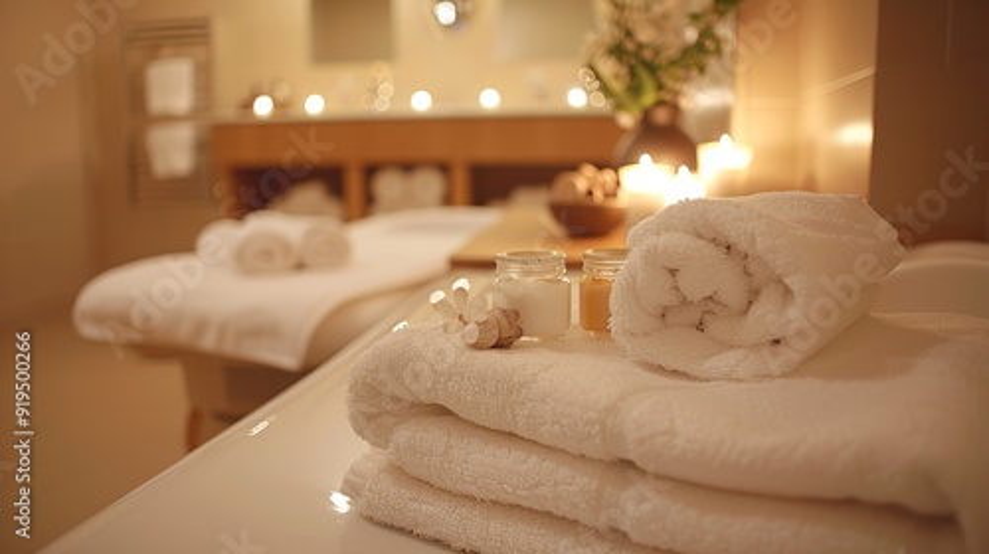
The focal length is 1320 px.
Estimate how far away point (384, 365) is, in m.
1.35
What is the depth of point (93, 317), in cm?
230.4
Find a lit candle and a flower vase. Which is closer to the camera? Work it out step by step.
Lit candle: at (641, 188), depth: about 216.4 cm
Flower vase: at (657, 139), depth: about 241.4 cm
Depths: 216.4 < 241.4
Answer: lit candle
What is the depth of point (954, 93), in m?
1.68
